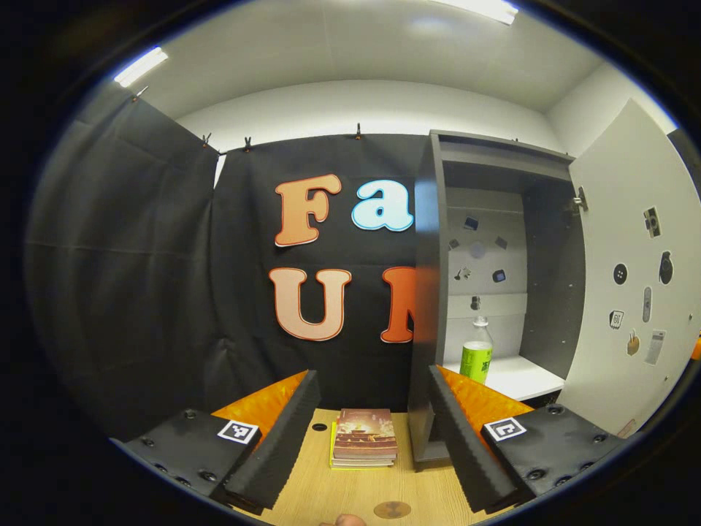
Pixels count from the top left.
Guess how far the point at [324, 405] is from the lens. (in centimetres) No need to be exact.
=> 82 cm
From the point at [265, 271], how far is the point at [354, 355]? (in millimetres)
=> 517 mm
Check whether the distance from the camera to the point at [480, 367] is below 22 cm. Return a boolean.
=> false
